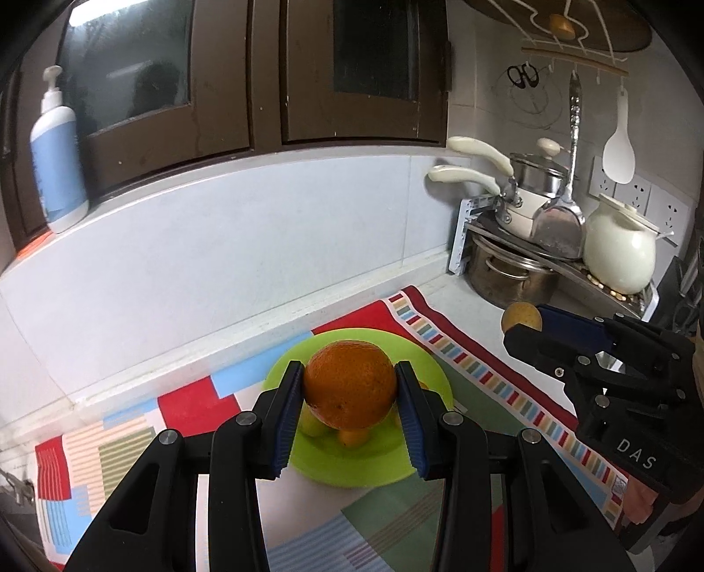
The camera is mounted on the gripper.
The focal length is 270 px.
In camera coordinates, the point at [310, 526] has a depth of 18 centimeters.
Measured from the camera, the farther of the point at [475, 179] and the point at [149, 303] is the point at [475, 179].
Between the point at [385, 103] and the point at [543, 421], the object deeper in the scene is the point at [385, 103].
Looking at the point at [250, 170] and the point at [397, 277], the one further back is the point at [397, 277].
